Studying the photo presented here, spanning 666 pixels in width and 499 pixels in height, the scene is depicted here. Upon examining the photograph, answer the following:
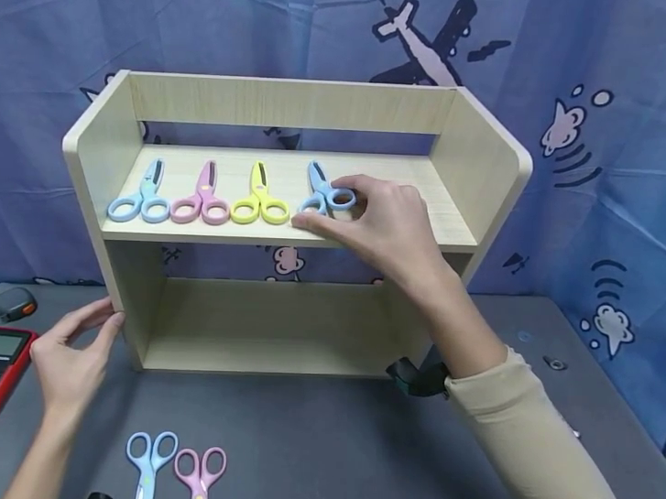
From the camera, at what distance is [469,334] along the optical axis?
0.381 metres

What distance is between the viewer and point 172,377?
1.955 feet

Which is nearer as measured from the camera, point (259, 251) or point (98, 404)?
point (98, 404)

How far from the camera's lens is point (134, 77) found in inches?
19.00

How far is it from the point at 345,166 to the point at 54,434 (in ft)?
1.509

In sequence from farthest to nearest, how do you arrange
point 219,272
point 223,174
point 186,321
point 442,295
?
1. point 219,272
2. point 186,321
3. point 223,174
4. point 442,295

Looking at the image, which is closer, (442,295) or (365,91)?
(442,295)

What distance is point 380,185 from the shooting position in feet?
1.353

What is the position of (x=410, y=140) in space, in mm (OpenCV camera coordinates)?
(105, -169, 635)

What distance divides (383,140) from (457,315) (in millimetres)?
339

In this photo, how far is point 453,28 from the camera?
1.817ft

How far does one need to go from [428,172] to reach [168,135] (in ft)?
1.145

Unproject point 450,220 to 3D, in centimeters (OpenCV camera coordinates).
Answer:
(12.3, -3.4, 49.1)

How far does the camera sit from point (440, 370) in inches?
16.57

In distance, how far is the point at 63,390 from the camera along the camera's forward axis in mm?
421

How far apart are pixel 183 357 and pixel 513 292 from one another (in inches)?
23.29

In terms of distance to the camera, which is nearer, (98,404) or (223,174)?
(223,174)

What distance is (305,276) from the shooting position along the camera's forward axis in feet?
2.570

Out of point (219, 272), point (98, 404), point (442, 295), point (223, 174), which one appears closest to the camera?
point (442, 295)

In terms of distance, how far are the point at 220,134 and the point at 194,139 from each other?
37 mm

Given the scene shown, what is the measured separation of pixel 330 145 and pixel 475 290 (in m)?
0.399

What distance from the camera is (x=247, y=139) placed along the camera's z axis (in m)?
0.609

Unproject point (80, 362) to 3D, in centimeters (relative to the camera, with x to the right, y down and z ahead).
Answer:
(-27.0, 13.5, 43.8)
